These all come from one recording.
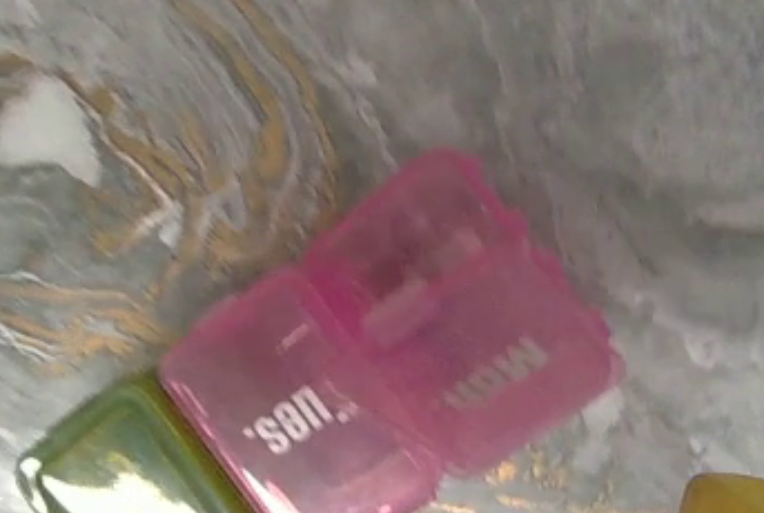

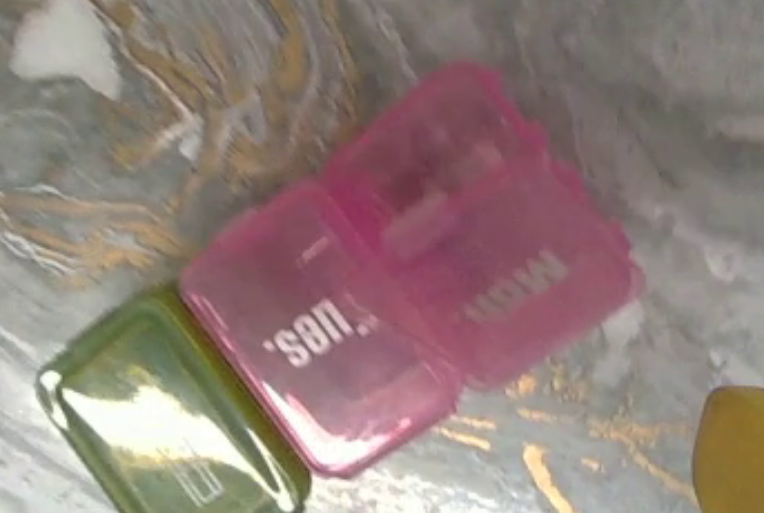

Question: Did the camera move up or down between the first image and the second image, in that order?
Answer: Down.

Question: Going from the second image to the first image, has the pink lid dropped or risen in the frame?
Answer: Dropped.

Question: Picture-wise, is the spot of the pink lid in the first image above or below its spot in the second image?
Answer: Below.

